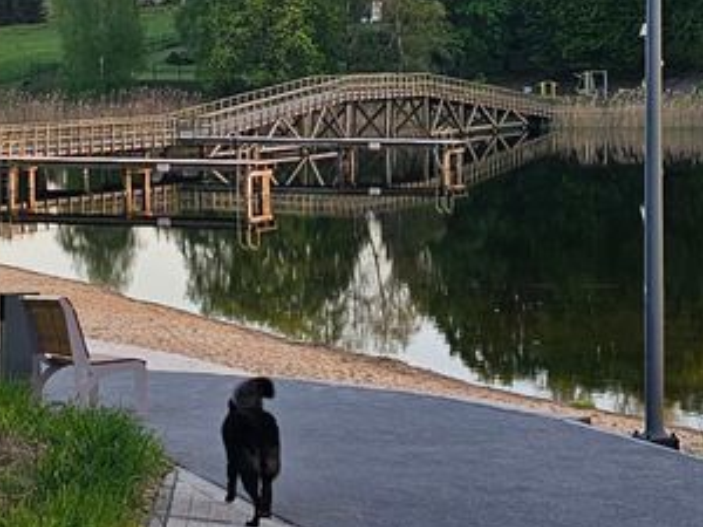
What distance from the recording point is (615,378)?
72.8 ft

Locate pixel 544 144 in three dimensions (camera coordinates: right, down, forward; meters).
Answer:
(8.29, -5.14, 76.73)

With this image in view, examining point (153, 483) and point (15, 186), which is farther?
point (15, 186)

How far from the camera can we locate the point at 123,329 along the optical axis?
2380cm

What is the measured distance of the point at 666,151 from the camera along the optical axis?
225ft

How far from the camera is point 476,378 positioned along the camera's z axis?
886 inches

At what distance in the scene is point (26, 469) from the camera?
949 centimetres

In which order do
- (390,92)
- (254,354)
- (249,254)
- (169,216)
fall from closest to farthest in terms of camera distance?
1. (254,354)
2. (249,254)
3. (169,216)
4. (390,92)

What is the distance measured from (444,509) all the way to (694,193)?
1614 inches

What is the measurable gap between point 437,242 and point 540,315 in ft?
41.4

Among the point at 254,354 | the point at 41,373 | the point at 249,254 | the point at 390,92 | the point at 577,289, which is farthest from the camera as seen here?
the point at 390,92

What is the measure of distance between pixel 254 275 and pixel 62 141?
2278 cm

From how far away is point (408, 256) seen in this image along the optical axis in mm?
37820

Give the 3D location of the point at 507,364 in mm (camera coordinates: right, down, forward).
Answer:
(2042, 1319, 23618)

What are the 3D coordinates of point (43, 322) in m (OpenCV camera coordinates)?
(-2.24, 0.43, 12.85)

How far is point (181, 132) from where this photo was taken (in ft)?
204

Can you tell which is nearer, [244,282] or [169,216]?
[244,282]

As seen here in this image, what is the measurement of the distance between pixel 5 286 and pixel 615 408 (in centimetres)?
1362

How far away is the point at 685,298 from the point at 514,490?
18781 mm

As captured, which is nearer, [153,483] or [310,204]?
[153,483]

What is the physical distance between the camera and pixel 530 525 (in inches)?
406

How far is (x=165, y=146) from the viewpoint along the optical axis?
2364 inches

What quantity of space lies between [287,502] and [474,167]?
56.0 metres
